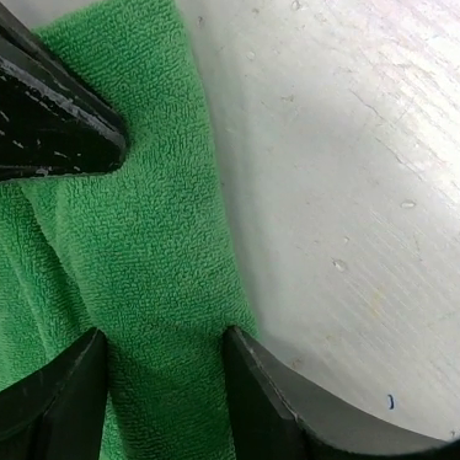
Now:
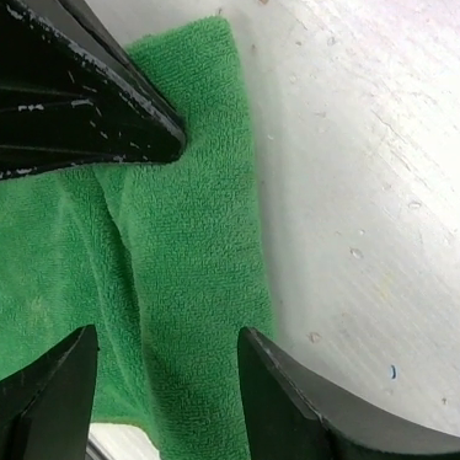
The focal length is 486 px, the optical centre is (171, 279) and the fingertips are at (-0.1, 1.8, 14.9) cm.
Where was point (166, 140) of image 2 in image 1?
[101, 146]
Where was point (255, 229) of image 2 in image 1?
[226, 244]
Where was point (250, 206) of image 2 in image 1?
[216, 217]
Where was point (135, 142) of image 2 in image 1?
[61, 150]
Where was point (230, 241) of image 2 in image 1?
[199, 265]
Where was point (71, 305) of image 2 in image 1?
[13, 341]
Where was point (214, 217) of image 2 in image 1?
[175, 238]
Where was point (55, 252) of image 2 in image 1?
out of view
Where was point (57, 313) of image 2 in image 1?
out of view
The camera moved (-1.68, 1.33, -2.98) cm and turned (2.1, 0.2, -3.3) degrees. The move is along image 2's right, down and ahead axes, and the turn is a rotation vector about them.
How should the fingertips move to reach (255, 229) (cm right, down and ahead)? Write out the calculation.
Same point in image 1: (226, 244)
Lens distortion: small
Without the rotation = (226, 244) rotated by (-2.1, -0.2, 3.3) degrees = (226, 265)
Parallax in y = 265 - 229 = 36 px
Pixels from centre = 265 - 279 = -14 px
Depth = (focal length × move down - pixels from centre × move ahead) / parallax = (486 × 1.33 - (-14) × (-2.98)) / 36 = (646.38 - 41.72) / 36 = 604.66 / 36 = 16.8 cm
Right of the camera = (x - centre x) × depth / focal length = (255 - 171) × 16.8 / 486 = 2.9 cm
Down from the camera = (y - centre y) × depth / focal length = (229 - 279) × 16.8 / 486 = -1.7 cm
From the fingertips = (right, down, depth) - fingertips = (2.9, -1.7, 16.8) - (-0.1, 1.8, 14.9) = (3.0, -3.5, 1.9) cm
If I closed now, would that point be between the fingertips? no
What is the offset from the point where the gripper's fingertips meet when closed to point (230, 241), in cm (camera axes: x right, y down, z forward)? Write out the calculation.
Same point in image 1: (199, 265)
Lens distortion: small
Without the rotation = (199, 265) rotated by (-2.1, -0.2, 3.3) degrees = (198, 284)
Parallax in y = 284 - 241 = 43 px
Pixels from centre = 284 - 279 = 5 px
Depth = (focal length × move down - pixels from centre × move ahead) / parallax = (486 × 1.33 - 5 × (-2.98)) / 43 = (646.38 - (-14.9)) / 43 = 661.28 / 43 = 15.4 cm
Right of the camera = (x - centre x) × depth / focal length = (230 - 171) × 15.4 / 486 = 1.9 cm
Down from the camera = (y - centre y) × depth / focal length = (241 - 279) × 15.4 / 486 = -1.2 cm
From the fingertips = (right, down, depth) - fingertips = (1.9, -1.2, 15.4) - (-0.1, 1.8, 14.9) = (2.0, -3.0, 0.5) cm
If I closed now, would that point be between the fingertips? no
